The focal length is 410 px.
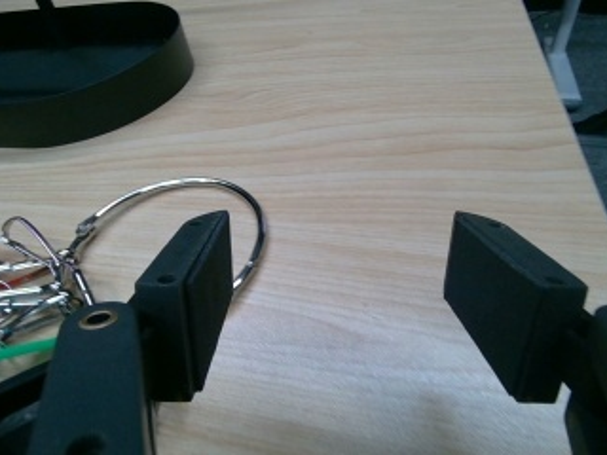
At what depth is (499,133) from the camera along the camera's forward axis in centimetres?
20.1

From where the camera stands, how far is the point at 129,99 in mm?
249

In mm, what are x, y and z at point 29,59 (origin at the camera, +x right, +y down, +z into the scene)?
(-237, -145, 355)

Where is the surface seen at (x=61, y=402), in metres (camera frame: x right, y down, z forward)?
(-0.030, 0.022, 0.052)

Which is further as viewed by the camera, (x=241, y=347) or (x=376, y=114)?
(x=376, y=114)

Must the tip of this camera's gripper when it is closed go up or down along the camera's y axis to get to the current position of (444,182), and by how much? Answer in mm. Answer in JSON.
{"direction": "up", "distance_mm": 26}

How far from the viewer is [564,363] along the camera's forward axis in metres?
0.07

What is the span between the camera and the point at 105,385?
0.177 ft

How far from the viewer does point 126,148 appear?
9.31 inches

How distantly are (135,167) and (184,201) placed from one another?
4.7 centimetres

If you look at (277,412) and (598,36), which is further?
(598,36)

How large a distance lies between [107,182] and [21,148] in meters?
0.08

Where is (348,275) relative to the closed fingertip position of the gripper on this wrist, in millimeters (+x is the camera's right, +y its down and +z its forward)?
(7, 12, 42)

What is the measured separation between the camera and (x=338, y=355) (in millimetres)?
132

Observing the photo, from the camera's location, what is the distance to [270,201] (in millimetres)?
188

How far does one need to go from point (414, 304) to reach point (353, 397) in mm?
39

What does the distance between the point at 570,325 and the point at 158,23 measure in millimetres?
353

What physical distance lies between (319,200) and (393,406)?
0.307 feet

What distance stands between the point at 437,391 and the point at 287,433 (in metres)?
0.04

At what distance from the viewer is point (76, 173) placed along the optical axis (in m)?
0.23

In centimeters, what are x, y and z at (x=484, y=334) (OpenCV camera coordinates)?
(3.8, 2.3, 8.6)

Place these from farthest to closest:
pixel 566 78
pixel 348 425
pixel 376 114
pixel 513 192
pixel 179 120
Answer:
pixel 566 78
pixel 179 120
pixel 376 114
pixel 513 192
pixel 348 425

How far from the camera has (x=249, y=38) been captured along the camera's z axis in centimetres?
32.7

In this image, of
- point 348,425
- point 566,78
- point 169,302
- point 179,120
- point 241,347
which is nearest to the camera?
point 169,302

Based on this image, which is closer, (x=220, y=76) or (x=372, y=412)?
(x=372, y=412)

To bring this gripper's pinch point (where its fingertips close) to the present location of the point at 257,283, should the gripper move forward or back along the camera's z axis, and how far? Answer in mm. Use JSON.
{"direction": "forward", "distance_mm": 45}

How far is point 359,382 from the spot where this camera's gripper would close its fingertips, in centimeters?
4.4
